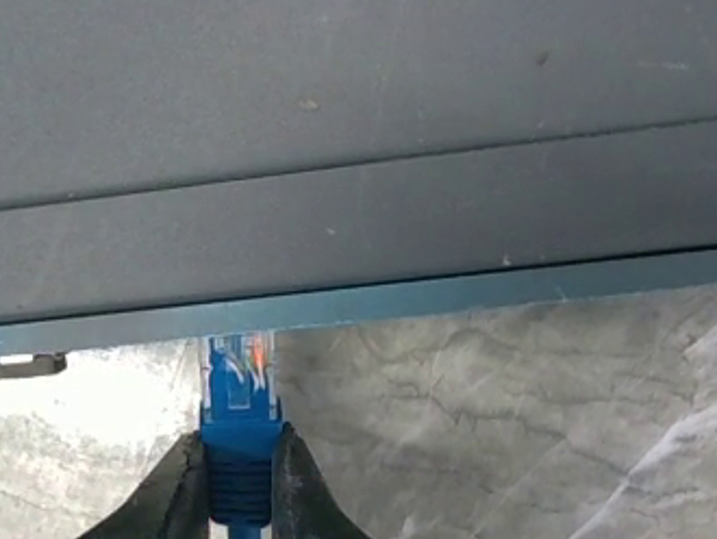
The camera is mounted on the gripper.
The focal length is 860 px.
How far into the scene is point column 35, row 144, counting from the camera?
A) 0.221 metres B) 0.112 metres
B
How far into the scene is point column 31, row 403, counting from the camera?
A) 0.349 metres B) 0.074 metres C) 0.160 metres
C
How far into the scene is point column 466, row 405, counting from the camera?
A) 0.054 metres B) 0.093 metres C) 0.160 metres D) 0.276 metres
C
